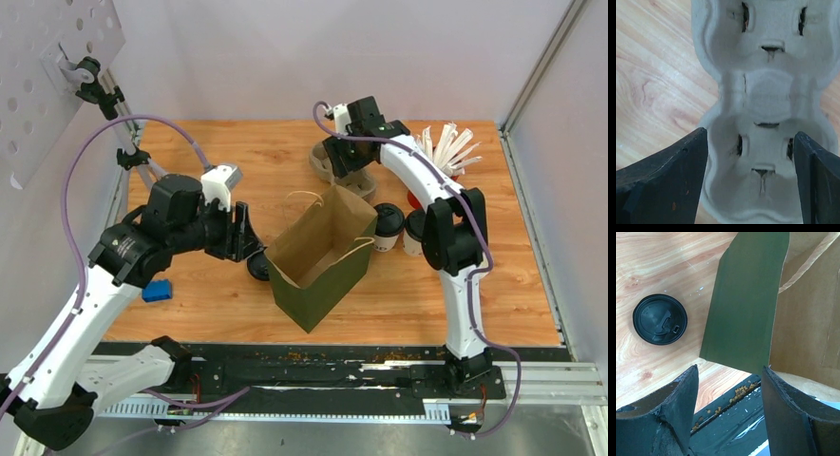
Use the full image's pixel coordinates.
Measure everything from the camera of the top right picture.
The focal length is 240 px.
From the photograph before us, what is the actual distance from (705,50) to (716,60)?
10 millimetres

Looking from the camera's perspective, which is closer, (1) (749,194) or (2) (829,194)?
(2) (829,194)

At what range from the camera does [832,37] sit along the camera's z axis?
148mm

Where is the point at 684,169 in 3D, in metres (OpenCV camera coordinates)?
(-0.018, 0.025, 0.109)

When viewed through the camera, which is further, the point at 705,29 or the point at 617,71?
the point at 617,71

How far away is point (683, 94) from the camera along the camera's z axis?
25.5cm

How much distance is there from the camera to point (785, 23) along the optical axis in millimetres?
184

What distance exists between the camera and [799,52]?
7.35 inches

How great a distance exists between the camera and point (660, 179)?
85mm

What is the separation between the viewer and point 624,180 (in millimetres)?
77

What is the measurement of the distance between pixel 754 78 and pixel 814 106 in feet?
0.149

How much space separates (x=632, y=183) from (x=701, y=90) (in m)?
0.185

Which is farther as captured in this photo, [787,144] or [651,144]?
[651,144]

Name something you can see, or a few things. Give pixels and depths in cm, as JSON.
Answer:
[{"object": "grey pulp carrier", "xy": [771, 85], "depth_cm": 15.9}]

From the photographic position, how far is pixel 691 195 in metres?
0.118

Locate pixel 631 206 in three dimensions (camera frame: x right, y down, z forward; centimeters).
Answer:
(-2.5, 2.5, 6.7)

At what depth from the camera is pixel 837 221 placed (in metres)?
0.062

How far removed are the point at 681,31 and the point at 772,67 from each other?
119 millimetres
